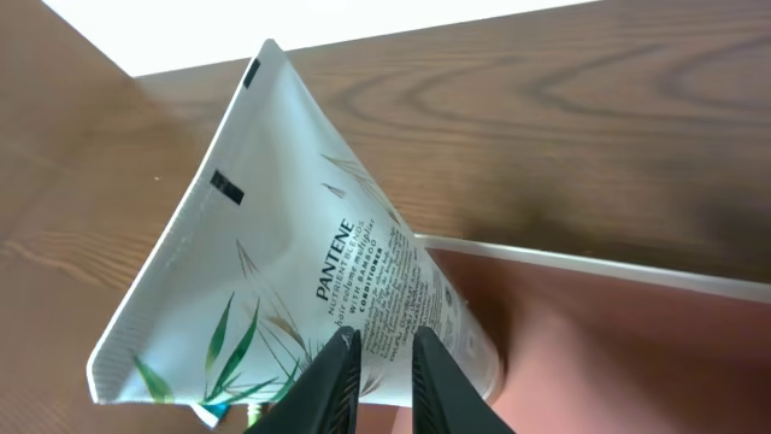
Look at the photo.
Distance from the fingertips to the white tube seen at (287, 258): 3.3 cm.
